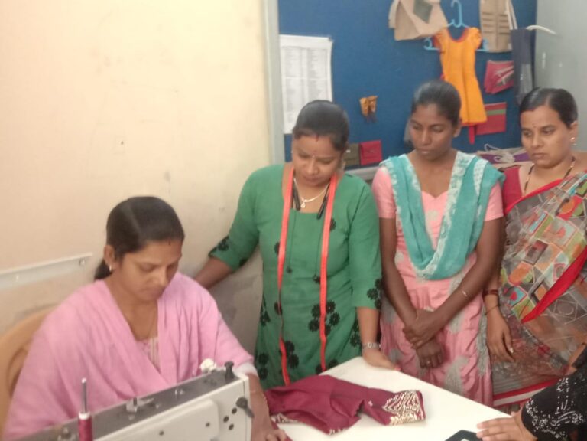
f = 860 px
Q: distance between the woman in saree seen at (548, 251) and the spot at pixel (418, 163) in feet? 1.5
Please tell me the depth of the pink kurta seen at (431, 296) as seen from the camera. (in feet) 8.4
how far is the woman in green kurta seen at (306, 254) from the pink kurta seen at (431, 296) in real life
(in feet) 1.4
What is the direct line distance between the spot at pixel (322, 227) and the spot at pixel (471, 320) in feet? 1.8
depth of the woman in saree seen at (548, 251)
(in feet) 8.2
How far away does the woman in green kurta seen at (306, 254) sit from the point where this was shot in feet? 7.7
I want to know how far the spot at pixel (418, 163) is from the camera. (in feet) 8.5
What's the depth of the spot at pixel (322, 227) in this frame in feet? 7.7
